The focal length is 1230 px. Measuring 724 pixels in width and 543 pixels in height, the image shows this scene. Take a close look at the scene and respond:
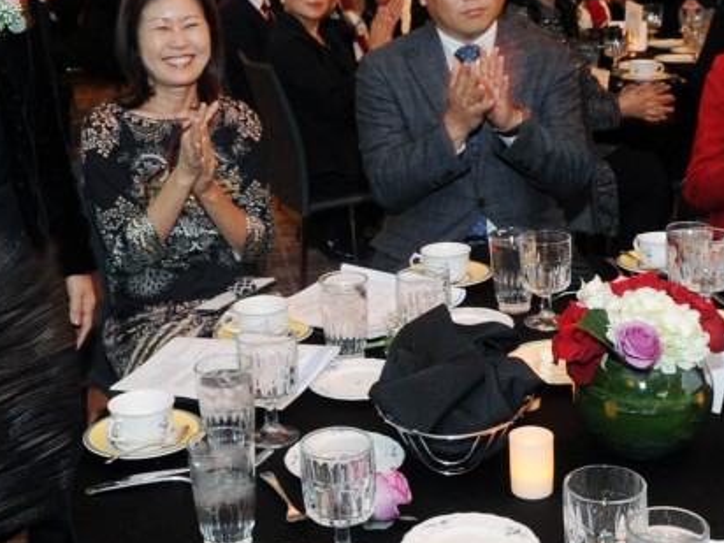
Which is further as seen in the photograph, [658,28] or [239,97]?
[658,28]

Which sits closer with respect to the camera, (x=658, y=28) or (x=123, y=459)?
(x=123, y=459)

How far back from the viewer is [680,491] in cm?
174

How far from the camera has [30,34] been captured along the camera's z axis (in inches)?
95.6

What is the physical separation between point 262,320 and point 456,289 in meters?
0.46

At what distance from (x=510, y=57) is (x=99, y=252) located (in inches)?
45.9

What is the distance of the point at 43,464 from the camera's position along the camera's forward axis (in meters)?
2.50

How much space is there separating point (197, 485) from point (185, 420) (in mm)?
429

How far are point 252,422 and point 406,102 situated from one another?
60.6 inches

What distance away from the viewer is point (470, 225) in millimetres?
3150

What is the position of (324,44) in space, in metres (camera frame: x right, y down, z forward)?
(-0.16, -0.93, 4.99)

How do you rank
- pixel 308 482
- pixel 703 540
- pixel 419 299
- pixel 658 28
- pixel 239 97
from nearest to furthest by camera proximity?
1. pixel 703 540
2. pixel 308 482
3. pixel 419 299
4. pixel 239 97
5. pixel 658 28

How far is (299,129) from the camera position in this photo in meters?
4.77

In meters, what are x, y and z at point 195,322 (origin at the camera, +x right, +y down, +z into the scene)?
(-0.36, 0.11, 2.66)

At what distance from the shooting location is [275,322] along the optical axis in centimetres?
229

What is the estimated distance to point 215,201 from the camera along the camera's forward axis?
114 inches

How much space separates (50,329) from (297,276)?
10.3ft

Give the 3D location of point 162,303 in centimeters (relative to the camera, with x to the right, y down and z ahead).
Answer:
(-48, 8, 294)

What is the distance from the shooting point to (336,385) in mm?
2117

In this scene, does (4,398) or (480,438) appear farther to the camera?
(4,398)

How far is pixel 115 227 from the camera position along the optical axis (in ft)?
9.53

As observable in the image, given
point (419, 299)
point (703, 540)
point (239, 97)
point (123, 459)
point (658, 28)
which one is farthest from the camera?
point (658, 28)

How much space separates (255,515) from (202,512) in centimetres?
12
